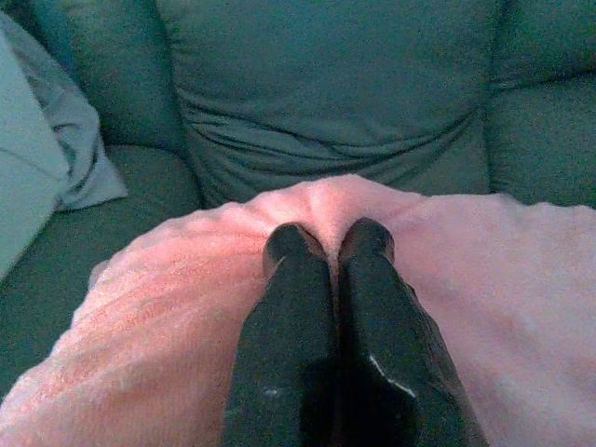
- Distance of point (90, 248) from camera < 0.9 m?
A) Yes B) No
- A) Yes
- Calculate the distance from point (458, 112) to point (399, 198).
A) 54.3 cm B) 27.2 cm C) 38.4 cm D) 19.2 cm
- A) 54.3 cm
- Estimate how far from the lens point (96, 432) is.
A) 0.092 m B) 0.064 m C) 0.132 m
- B) 0.064 m
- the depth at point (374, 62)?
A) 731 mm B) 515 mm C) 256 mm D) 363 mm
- B) 515 mm
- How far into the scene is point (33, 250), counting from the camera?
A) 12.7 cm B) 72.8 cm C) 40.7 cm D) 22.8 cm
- C) 40.7 cm
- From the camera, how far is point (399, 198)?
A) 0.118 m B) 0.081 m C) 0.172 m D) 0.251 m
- A) 0.118 m
